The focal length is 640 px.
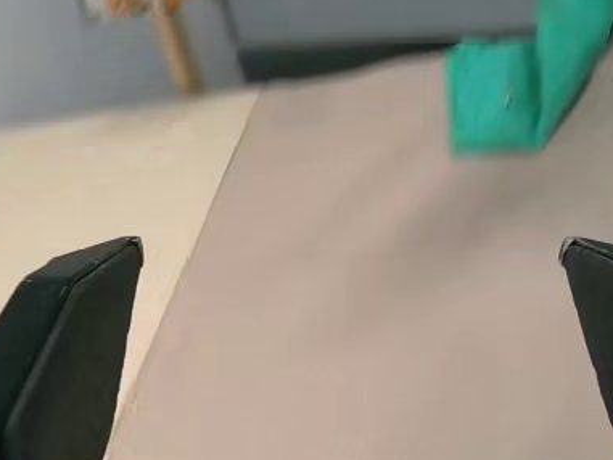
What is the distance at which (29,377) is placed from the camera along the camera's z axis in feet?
0.206

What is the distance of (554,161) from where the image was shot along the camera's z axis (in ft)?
1.584

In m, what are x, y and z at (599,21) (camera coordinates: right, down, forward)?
(0.242, -0.173, 0.525)

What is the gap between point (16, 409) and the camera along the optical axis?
6.0 centimetres

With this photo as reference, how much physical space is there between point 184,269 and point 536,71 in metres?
0.358

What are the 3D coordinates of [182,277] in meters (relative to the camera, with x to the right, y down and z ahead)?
(-0.094, 0.036, 0.477)

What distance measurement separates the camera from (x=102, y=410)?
0.266 ft

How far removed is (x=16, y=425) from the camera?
60 millimetres

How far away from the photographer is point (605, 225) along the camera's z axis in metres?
0.412

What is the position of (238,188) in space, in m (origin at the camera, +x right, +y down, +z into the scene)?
(-0.061, -0.037, 0.566)

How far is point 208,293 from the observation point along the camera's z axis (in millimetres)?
454

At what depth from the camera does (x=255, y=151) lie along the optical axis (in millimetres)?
617

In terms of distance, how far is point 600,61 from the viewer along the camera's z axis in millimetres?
583

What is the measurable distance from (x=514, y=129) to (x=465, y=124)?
45 millimetres
